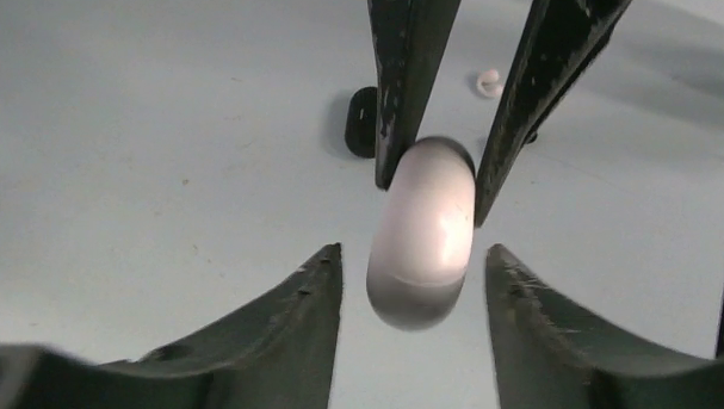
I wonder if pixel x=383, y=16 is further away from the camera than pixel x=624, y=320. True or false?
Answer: False.
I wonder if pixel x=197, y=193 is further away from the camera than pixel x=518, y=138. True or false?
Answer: True.
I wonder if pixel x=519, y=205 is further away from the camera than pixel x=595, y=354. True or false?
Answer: True.
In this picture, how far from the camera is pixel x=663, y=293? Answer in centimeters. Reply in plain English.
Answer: Depth: 40.7cm.
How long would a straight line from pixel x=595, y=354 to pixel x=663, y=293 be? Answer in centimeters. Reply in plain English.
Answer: 40.5cm or so.
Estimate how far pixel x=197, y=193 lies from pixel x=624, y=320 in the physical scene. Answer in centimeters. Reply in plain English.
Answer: About 36.3cm, straight-line.
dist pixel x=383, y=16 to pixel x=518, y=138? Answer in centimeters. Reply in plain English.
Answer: The distance is about 4.7cm.
